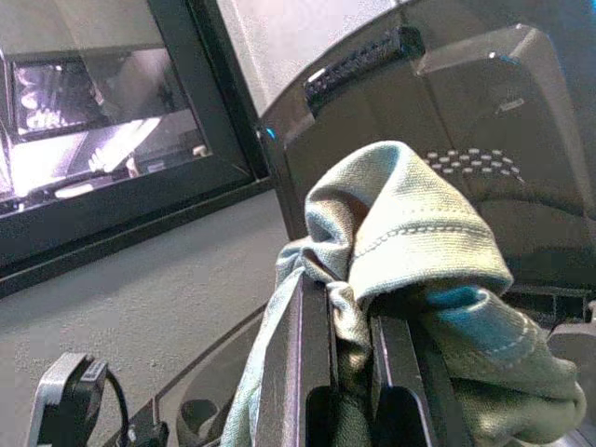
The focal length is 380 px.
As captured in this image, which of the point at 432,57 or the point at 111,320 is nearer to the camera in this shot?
the point at 432,57

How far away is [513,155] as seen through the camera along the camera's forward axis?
31.0 centimetres

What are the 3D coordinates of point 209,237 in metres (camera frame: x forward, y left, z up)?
(0.683, 0.161, -0.034)

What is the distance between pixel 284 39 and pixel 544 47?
18.01 inches

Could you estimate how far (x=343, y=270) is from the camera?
90 mm

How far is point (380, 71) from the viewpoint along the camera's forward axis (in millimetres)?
367

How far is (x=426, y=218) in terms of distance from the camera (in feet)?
0.257

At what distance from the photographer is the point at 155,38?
0.715 meters

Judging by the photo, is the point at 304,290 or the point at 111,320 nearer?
the point at 304,290

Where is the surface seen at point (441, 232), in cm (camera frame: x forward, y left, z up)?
(7.6, -2.9, -0.3)

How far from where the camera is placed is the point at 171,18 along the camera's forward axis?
0.727 metres

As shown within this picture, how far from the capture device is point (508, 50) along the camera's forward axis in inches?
11.12

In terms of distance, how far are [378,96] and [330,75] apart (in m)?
0.066

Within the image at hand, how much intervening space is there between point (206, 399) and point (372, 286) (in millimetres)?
439

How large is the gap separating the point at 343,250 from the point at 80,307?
58.8cm

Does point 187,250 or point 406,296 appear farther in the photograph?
point 187,250

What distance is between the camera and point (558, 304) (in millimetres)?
296

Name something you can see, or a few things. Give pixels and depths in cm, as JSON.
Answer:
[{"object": "cloth", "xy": [410, 252], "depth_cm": 7.6}]
